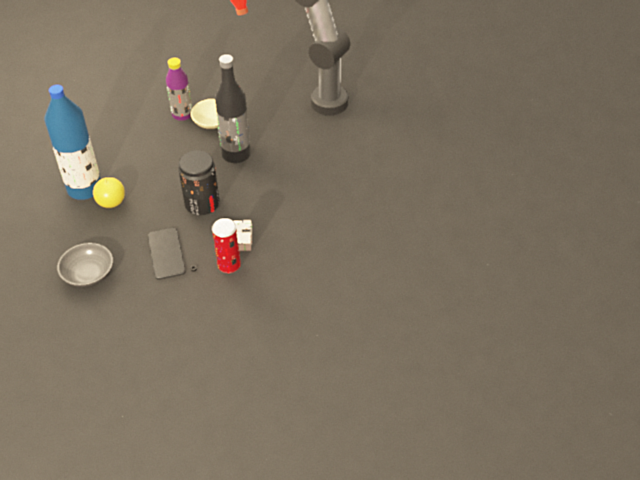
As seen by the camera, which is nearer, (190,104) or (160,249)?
(160,249)

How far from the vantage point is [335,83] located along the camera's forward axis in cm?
234.8

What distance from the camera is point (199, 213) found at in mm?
2149

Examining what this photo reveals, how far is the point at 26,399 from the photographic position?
1822 mm

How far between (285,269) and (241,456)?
0.479m

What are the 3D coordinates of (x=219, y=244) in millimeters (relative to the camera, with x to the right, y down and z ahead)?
(-223, 10, 1965)

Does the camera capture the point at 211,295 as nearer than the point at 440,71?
Yes

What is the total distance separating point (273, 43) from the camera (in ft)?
8.597

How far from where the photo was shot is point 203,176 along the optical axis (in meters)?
2.067

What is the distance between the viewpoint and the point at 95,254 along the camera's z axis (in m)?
2.064

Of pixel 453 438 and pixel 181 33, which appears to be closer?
pixel 453 438

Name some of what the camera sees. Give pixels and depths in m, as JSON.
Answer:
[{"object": "bowl", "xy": [205, 114], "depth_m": 2.403}, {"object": "bottle", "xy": [178, 91], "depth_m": 2.320}]

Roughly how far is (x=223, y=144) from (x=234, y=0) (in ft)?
1.290

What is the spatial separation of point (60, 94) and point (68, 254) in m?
0.364

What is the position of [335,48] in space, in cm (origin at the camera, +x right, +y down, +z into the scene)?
(3.9, -48.7, 225.4)

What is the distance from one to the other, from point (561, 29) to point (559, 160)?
578 mm

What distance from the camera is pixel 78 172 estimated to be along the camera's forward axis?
6.996 ft

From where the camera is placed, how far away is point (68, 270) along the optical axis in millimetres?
2036
